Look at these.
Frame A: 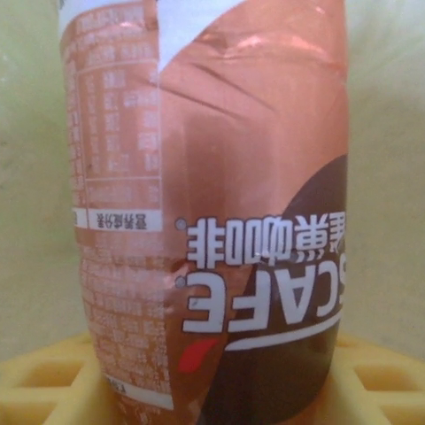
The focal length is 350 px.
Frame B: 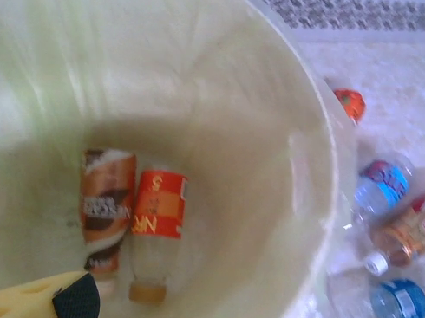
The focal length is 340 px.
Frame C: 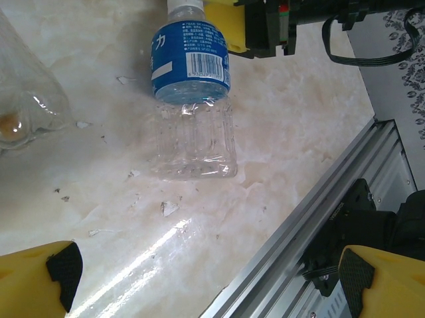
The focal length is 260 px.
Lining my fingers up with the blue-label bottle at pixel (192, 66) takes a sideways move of 0.5 inches to the left.
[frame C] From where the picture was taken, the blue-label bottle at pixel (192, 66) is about 7.3 inches away.
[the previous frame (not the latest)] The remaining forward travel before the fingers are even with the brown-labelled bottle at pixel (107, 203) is 9.5 inches.
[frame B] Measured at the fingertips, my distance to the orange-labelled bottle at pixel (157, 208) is 12.5 inches.
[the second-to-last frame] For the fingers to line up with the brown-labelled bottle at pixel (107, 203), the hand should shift 6.8 inches to the left.
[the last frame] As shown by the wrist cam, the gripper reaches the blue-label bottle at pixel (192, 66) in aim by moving up.
